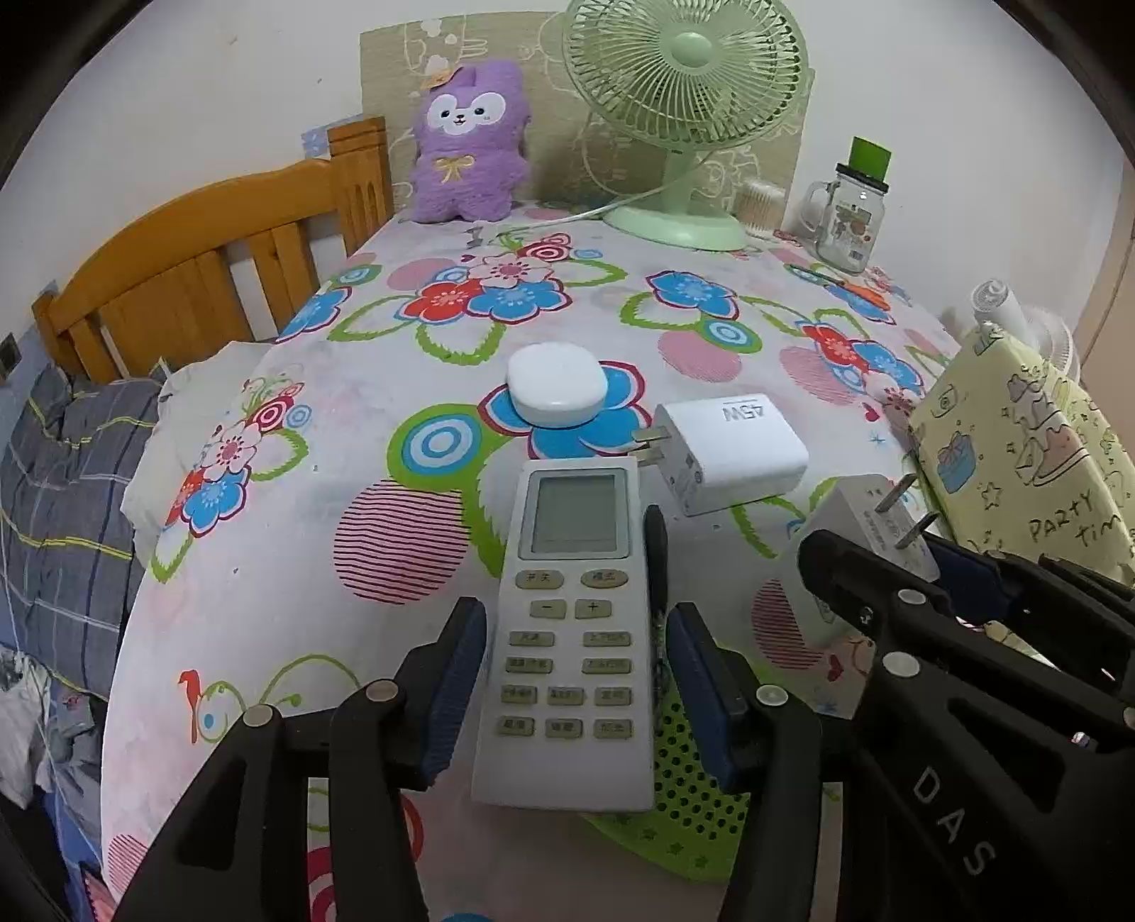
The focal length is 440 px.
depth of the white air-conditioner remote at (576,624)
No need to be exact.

11 centimetres.

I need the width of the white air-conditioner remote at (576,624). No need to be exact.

4 centimetres.

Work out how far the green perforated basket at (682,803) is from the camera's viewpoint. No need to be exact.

10 centimetres.

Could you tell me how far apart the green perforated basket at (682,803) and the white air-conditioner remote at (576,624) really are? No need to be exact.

7 centimetres.

